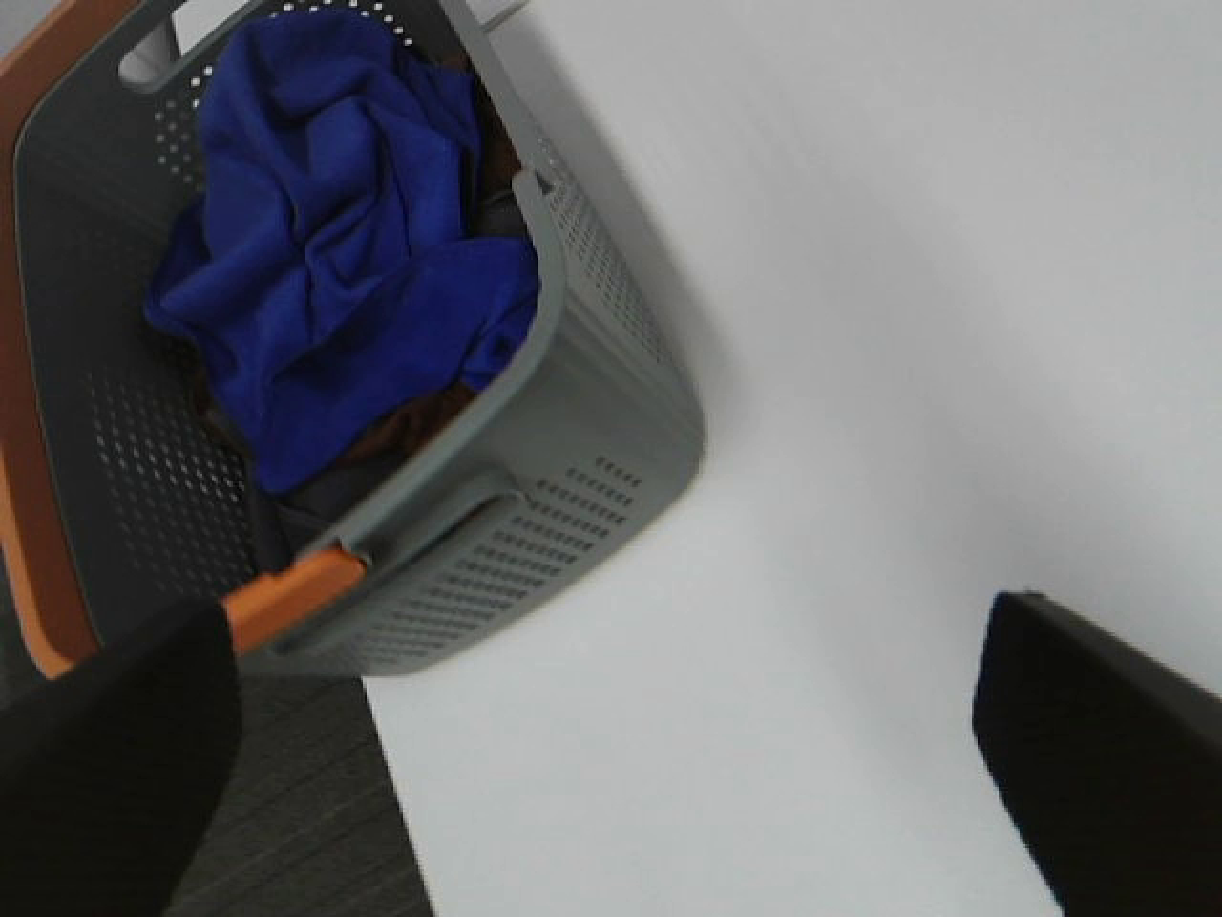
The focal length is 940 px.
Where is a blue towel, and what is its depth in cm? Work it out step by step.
Location: (325, 277)
Opposite edges: (229, 44), (414, 396)
Apparent size = √((414 - 229)² + (396 - 44)²) = 398 px
Physical size ≈ 22.5 cm
Distance from the camera = focal length × physical size / apparent size = 940 × 22.5 / 398 = 53.1 cm
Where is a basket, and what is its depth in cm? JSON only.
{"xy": [121, 497], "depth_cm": 45.2}
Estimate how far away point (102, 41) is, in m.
0.52
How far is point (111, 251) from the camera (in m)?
0.56
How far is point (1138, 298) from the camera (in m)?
0.42
